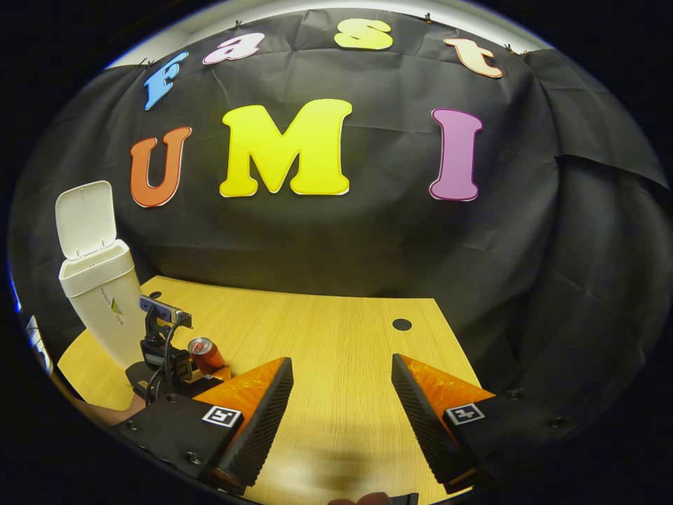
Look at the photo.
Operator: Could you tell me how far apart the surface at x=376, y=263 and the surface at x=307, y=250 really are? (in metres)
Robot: 0.203 meters
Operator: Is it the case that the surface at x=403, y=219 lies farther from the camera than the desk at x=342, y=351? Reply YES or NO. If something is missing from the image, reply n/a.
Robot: YES
